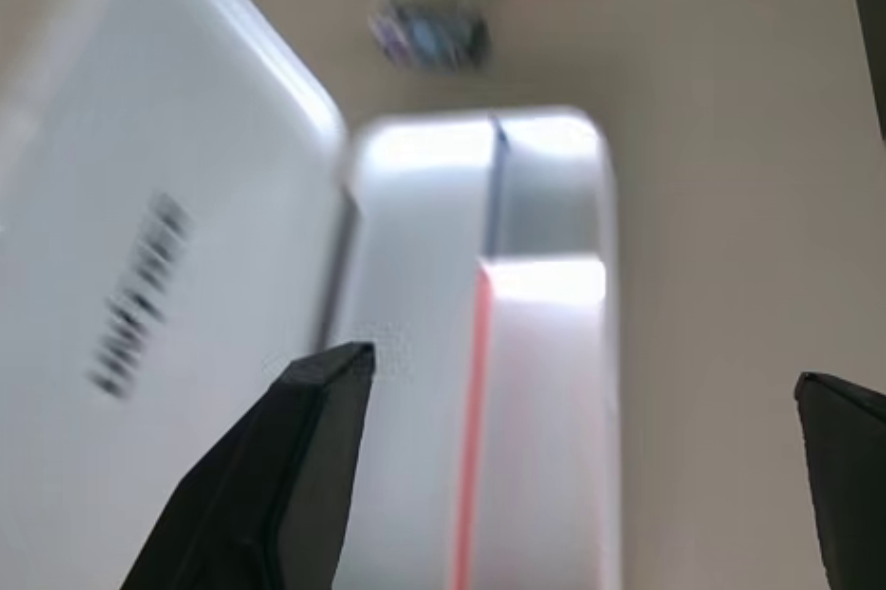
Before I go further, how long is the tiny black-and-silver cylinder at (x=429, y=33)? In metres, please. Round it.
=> About 0.05 meters
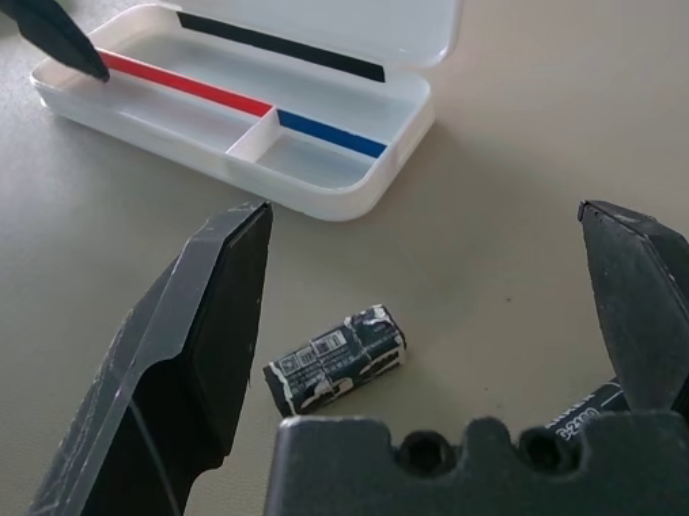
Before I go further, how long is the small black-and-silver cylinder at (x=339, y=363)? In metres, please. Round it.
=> About 0.04 meters
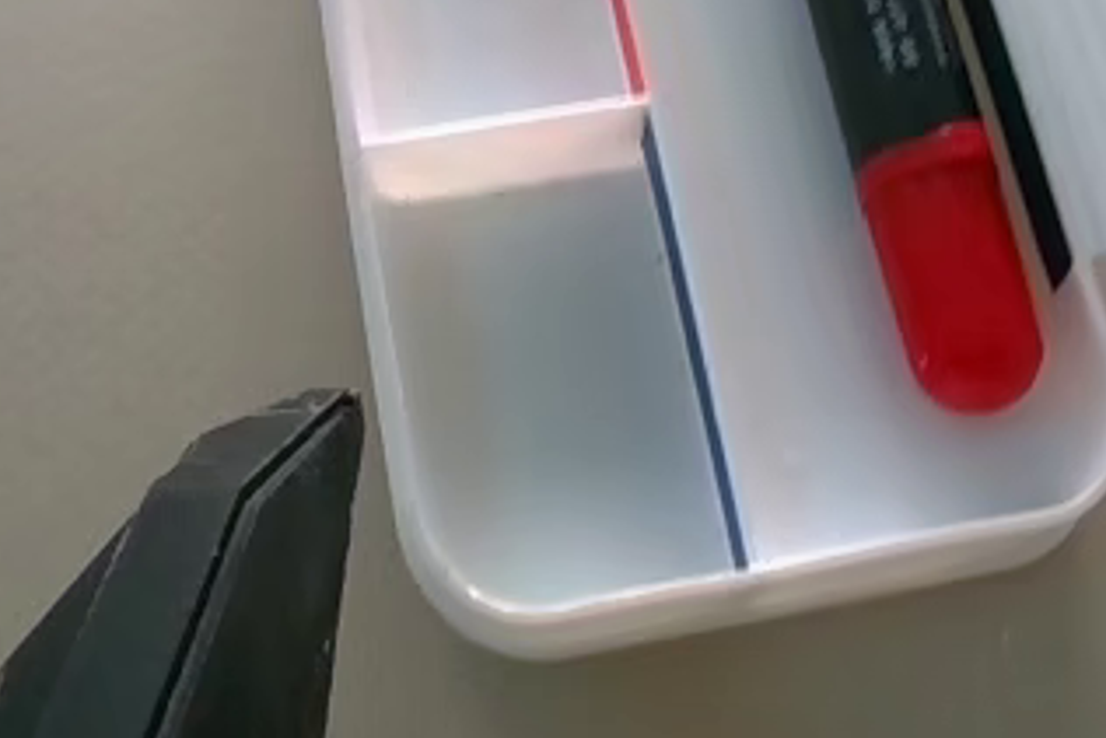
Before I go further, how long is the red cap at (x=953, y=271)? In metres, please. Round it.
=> About 0.03 meters
